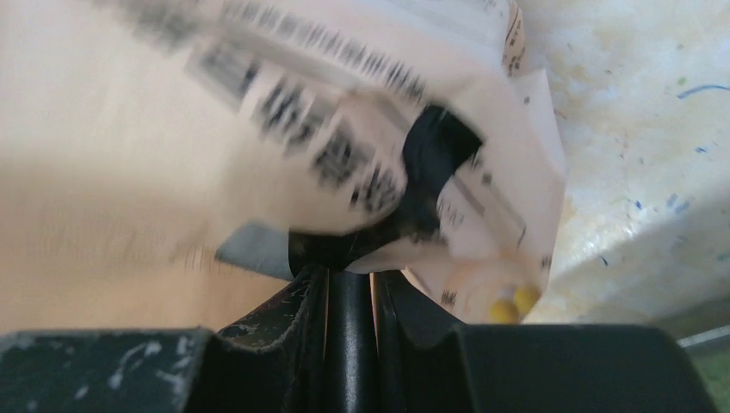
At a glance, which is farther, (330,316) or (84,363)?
(330,316)

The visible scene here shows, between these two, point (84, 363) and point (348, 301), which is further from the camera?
point (348, 301)

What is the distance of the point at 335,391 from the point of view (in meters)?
0.088

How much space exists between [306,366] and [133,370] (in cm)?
6.1

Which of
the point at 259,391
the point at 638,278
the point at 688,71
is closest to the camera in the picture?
the point at 259,391

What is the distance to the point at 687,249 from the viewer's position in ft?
0.607

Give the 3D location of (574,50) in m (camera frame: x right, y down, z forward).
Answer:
(0.108, -0.082, 0.190)

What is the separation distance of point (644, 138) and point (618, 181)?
0.079 ft

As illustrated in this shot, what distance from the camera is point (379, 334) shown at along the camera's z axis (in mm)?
104

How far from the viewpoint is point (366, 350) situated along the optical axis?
0.310 feet

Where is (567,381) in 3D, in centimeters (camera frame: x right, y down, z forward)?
(1.7, 1.4, 3.1)

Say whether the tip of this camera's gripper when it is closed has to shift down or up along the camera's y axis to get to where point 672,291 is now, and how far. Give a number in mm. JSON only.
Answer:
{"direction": "down", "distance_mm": 22}

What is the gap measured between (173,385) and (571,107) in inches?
8.55

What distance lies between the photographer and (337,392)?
8.8 cm

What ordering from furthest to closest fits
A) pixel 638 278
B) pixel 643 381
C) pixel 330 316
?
pixel 638 278
pixel 330 316
pixel 643 381

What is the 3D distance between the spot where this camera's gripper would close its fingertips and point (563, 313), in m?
0.143

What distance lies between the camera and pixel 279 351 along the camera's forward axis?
0.060m

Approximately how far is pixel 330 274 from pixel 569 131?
0.156m

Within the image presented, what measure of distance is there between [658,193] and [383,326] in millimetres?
173

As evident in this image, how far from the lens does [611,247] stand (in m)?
0.199

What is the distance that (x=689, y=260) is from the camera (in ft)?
0.608

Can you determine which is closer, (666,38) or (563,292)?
(666,38)

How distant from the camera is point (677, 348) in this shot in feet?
0.109

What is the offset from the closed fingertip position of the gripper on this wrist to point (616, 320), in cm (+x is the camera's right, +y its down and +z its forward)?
(14.4, 4.2, 5.6)

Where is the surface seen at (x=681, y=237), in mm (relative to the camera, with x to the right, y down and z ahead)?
(159, 14, 185)

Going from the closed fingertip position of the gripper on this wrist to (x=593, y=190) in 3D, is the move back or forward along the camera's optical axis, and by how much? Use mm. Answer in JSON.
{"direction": "forward", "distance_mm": 49}

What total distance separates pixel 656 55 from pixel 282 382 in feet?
0.712
